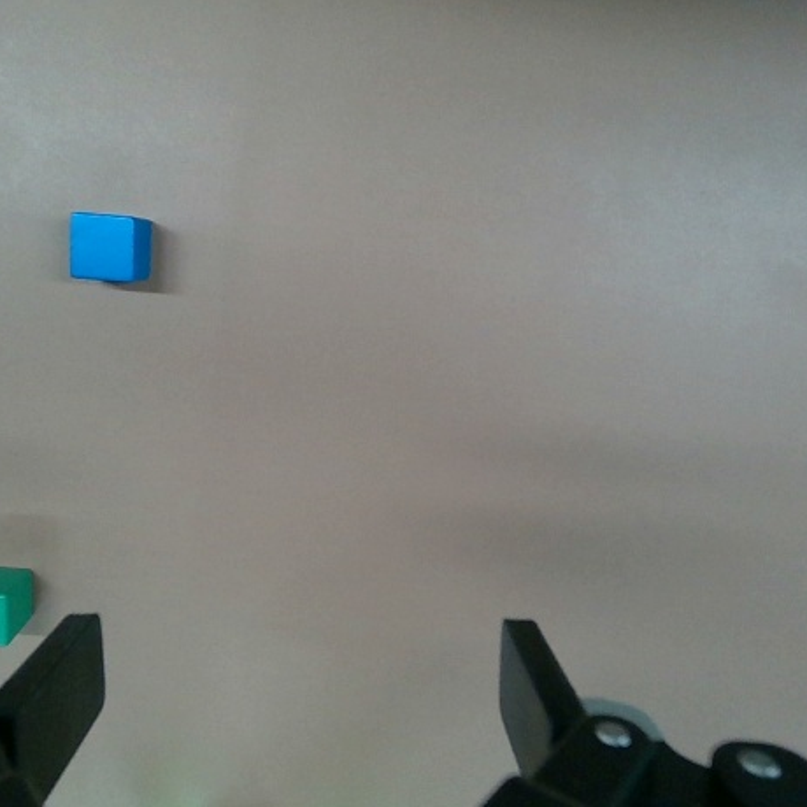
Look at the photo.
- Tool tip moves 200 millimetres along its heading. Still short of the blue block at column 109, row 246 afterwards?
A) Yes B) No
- A) Yes
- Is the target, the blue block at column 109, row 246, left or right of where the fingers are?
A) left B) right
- A) left
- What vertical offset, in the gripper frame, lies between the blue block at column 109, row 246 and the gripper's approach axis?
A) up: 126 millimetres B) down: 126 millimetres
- A) up: 126 millimetres
